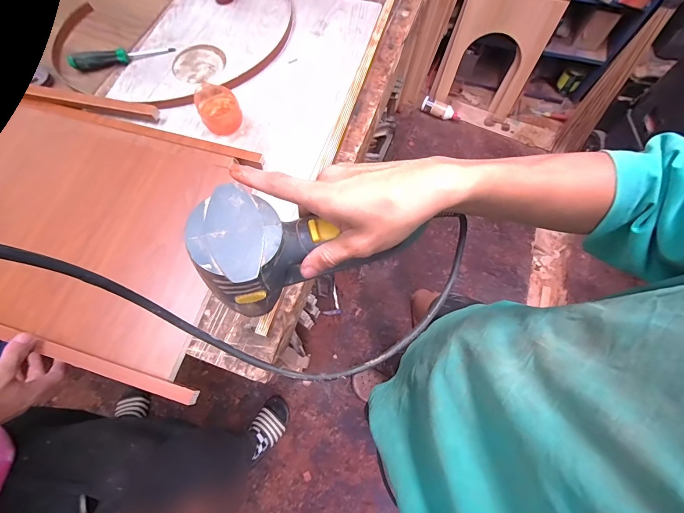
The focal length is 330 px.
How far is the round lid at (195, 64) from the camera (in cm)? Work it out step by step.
Edge pixels: (172, 64), (226, 64)
Physical size across the view ~ 12.0 cm
Size in pixels = 226 - 172 = 54 px
Depth = focal length * physical size / size in pixels = 330 * 12.0 / 54 = 73.3 cm
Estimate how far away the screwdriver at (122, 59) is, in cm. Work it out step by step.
Edge pixels: (68, 64), (176, 50)
Physical size across the view ~ 23.4 cm
Size in pixels = sqrt((176 - 68)**2 + (64 - 50)**2) = 109 px
Depth = focal length * physical size / size in pixels = 330 * 23.4 / 109 = 70.8 cm
